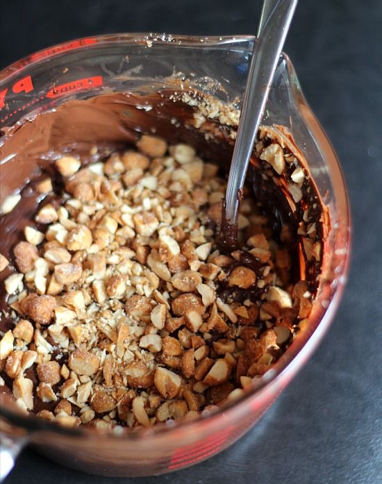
Q1. What is the distance between the camera and the peanut piece near [83, 362]?
A1. 33.4 cm

Q2. Let's figure out how wide the peanut piece near [83, 362] is.
A2. 0.9 cm

